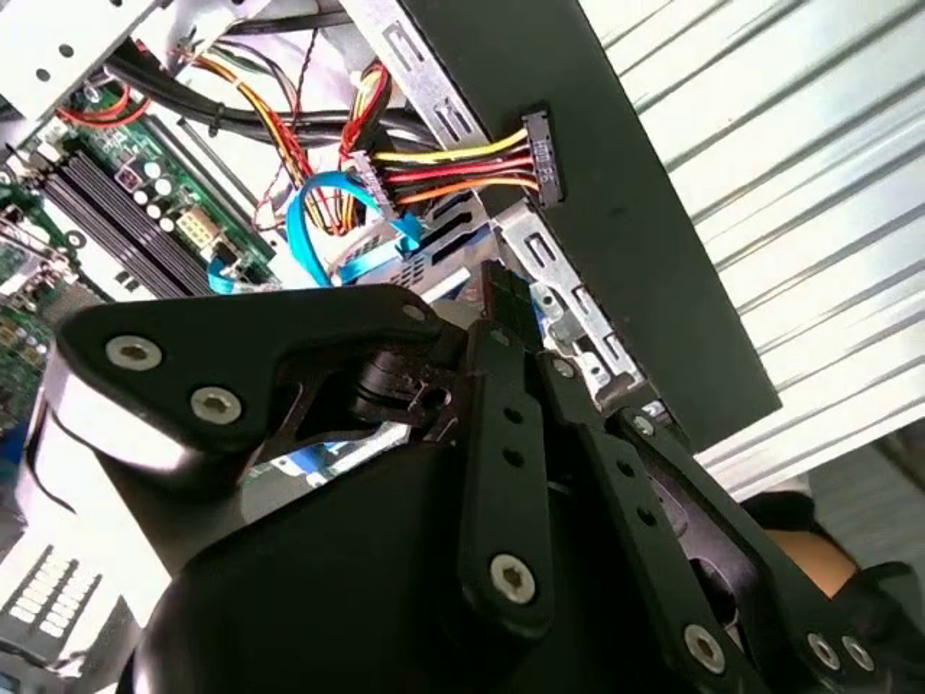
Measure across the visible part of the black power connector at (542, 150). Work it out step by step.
True span ≈ 2.3 cm
Edges: (534, 111), (554, 205)
Span in the image = √((554 - 534)² + (205 - 111)²) = 96 px
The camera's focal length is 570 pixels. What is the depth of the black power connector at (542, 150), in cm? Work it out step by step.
Distance from the camera = focal length × true span / span in the image = 570 × 2.3 / 96 = 13.7 cm
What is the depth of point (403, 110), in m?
0.250
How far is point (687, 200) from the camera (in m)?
0.347
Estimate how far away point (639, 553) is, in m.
0.078
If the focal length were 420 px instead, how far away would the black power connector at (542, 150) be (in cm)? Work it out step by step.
Distance from the camera = focal length × true span / span in the image = 420 × 2.3 / 96 = 10.1 cm
